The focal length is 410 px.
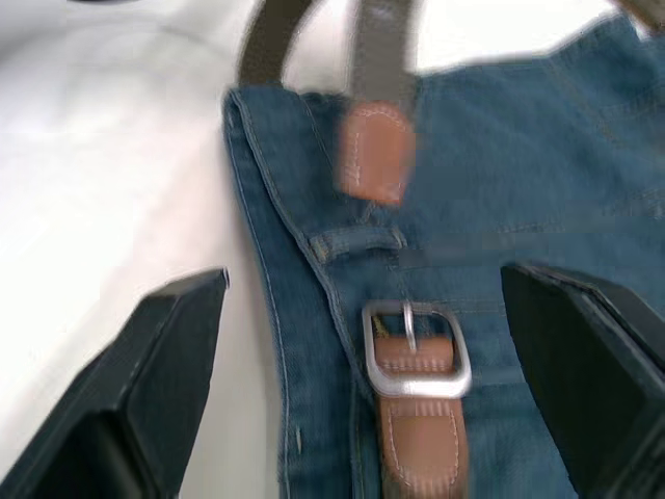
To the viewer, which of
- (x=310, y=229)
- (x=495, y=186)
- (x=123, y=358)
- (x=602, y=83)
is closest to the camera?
(x=123, y=358)

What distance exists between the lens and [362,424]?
13.9 cm

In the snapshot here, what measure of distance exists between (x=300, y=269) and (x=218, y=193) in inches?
2.64

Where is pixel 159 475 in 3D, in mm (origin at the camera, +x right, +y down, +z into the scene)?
(-27, 36, 64)

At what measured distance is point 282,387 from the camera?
14.6 centimetres

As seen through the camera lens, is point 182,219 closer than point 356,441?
No

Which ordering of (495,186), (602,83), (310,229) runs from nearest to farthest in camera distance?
(310,229)
(495,186)
(602,83)

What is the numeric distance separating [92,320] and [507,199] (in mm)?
215

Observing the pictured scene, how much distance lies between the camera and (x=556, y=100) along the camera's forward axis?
0.927ft

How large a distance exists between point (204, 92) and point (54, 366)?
16.9 centimetres

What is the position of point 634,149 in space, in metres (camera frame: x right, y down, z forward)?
(0.198, -0.064, 0.266)

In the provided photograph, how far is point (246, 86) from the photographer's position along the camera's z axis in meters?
0.21

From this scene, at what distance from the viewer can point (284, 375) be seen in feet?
0.48

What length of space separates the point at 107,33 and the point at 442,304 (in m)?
0.27

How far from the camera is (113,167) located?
0.699ft

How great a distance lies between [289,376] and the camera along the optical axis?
0.15 metres

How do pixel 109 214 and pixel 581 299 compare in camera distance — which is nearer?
pixel 581 299

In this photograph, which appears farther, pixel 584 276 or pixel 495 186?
pixel 495 186

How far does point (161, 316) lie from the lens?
70 millimetres

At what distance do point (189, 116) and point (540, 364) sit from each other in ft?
0.73

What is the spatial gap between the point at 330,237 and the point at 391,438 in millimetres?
83

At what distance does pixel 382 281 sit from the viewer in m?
0.18

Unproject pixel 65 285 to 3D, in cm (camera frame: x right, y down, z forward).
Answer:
(-11.6, 1.7, 17.9)
